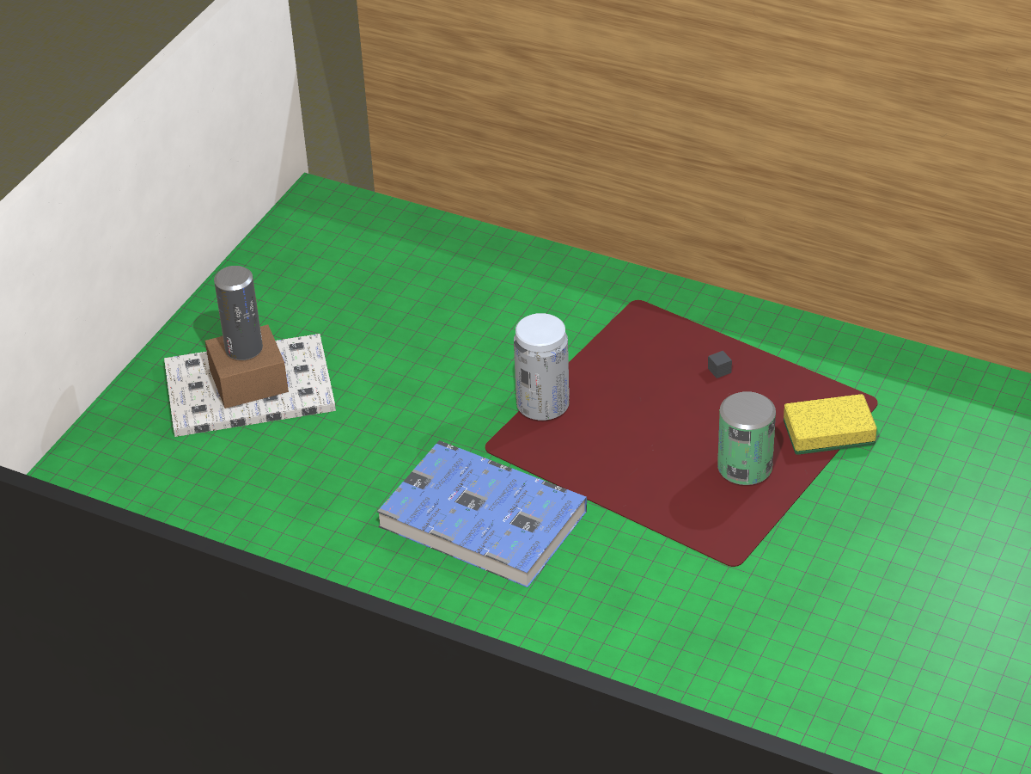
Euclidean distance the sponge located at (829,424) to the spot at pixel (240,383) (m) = 0.82
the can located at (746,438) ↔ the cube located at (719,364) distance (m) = 0.23
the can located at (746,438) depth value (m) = 2.94
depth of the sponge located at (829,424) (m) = 3.04
